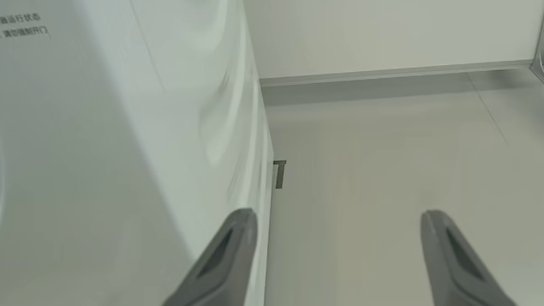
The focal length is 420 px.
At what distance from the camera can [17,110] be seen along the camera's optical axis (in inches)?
9.20

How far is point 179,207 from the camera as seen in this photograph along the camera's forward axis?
28.0 centimetres

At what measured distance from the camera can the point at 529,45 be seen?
835 millimetres

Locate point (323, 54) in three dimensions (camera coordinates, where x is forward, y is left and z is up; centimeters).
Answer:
(87.2, -10.3, 19.6)

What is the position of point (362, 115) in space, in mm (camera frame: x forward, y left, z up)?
(920, -196, 83)

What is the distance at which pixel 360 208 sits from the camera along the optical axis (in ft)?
2.216

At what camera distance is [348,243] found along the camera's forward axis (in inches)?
24.22

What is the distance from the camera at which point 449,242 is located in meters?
0.095

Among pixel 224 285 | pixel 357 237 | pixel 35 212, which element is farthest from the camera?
pixel 357 237

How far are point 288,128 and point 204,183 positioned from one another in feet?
1.953

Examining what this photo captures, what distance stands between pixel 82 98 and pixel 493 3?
810 mm

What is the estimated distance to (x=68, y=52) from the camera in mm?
216

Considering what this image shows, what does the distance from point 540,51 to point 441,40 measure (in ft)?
0.697

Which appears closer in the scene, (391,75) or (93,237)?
(93,237)

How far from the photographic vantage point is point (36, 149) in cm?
24.8

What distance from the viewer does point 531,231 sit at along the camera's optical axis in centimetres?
57.3

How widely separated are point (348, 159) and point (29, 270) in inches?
22.88

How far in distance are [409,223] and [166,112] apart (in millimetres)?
462

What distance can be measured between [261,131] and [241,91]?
0.528 feet

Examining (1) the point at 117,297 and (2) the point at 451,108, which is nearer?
(1) the point at 117,297

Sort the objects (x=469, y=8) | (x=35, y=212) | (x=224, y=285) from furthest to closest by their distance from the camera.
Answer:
(x=469, y=8), (x=35, y=212), (x=224, y=285)

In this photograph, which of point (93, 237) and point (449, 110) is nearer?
point (93, 237)

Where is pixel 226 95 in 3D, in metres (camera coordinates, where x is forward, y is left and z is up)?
(0.474, 0.049, 0.060)
